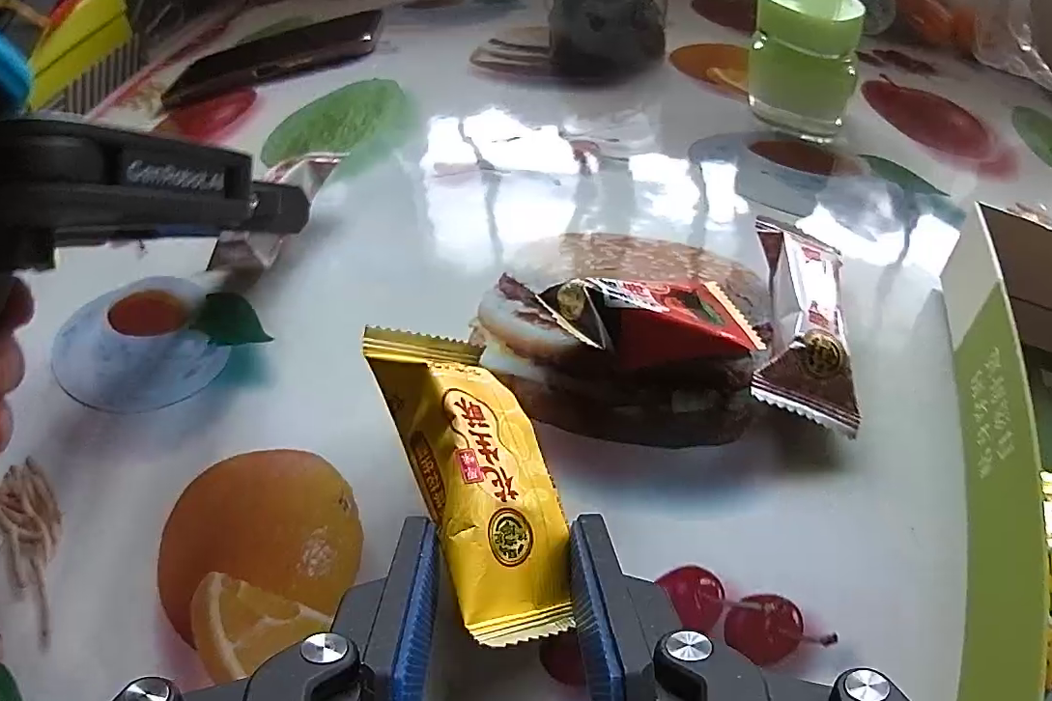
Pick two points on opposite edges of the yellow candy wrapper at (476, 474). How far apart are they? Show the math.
True size ~ 2.7 cm
Endpoints: (422, 495), (539, 451)
Apparent size = sqrt((539 - 422)**2 + (495 - 451)**2) = 125 px
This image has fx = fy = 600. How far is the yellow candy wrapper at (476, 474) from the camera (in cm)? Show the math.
Distance = focal length * true size / apparent size = 600 * 2.7 / 125 = 13.0 cm
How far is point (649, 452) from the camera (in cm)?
15.2
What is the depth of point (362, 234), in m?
0.220
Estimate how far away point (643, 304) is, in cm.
15.6
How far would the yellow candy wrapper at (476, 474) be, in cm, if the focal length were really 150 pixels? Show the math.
Distance = focal length * true size / apparent size = 150 * 2.7 / 125 = 3.2 cm
